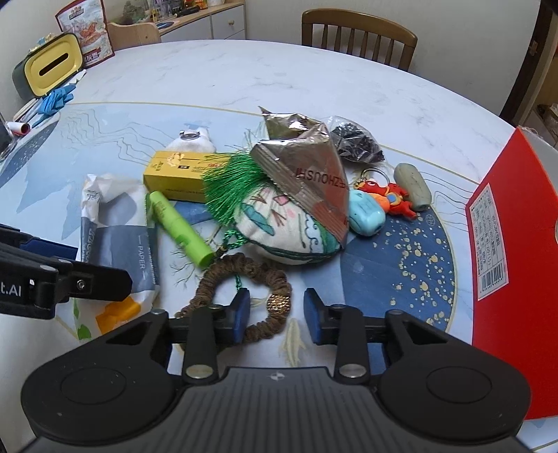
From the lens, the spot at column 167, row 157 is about 0.184 meters away.
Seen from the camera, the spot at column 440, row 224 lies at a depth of 0.184 meters.
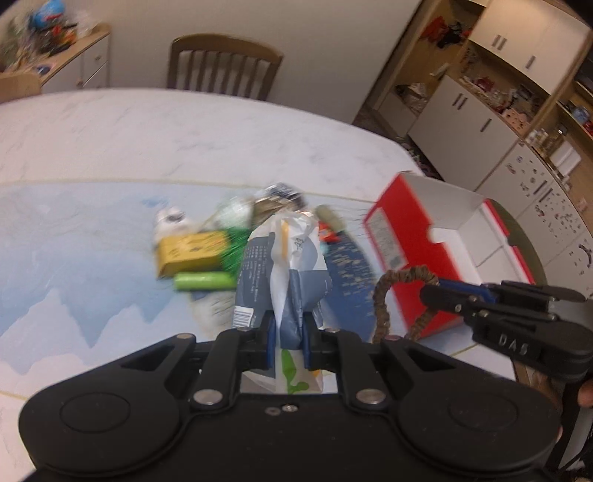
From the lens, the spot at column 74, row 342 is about 0.193 meters away.
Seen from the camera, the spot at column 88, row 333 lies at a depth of 0.204 meters.
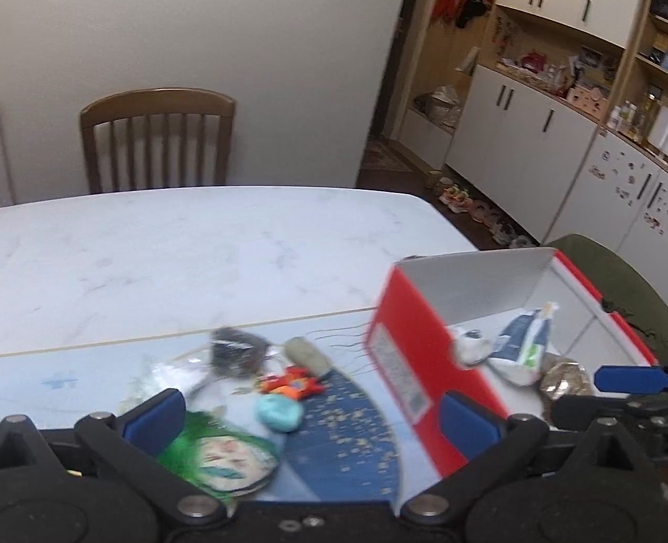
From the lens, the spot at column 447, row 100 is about 2.569 meters away.
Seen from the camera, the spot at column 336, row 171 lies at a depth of 1.441 meters.
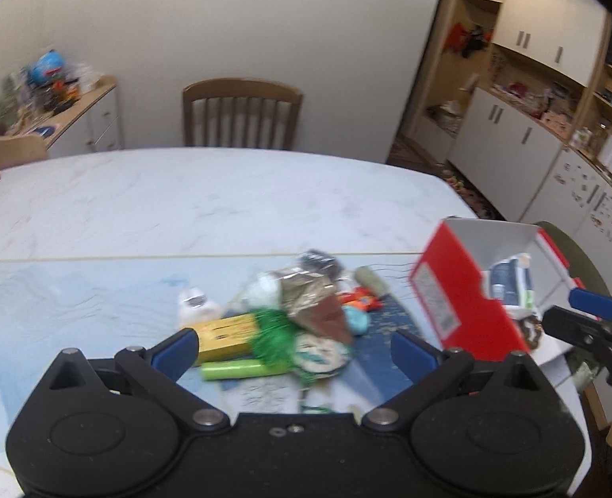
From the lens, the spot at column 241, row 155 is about 0.551 meters away.
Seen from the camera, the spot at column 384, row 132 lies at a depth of 1.317 meters.
